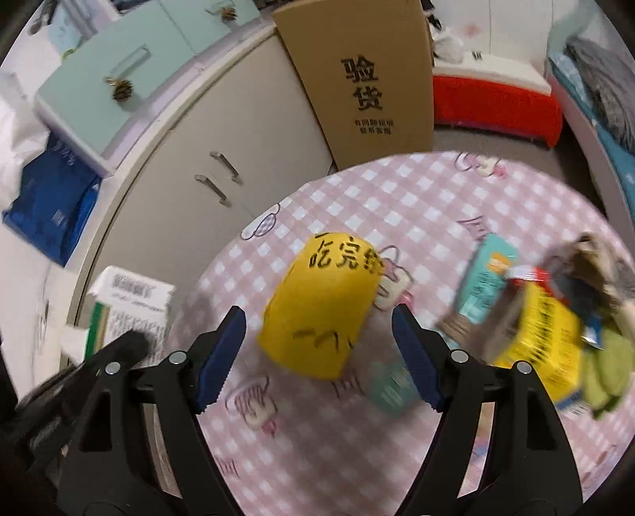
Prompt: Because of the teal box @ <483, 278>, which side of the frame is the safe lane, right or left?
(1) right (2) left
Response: 2

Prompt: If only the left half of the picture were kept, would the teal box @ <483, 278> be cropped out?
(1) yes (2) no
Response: 1

